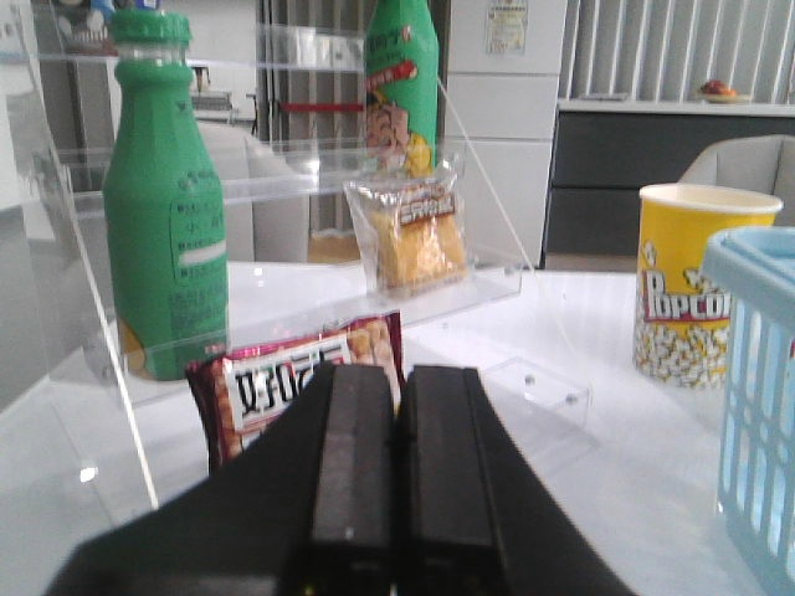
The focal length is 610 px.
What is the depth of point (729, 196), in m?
0.60
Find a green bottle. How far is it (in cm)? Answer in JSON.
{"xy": [163, 211], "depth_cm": 33.6}
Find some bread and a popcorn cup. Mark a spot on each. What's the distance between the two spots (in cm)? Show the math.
Bread: pixel (416, 237), depth ~ 49.2 cm
Popcorn cup: pixel (696, 286), depth ~ 55.4 cm
Difference across the image ~ 25.7 cm
Depth difference = 55.4 - 49.2 = 6.2 cm
Total distance = sqrt(difference across the image**2 + depth difference**2) = sqrt(25.7**2 + 6.2**2) = 26.4 cm
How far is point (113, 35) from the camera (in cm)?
32.1
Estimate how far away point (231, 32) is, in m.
0.49
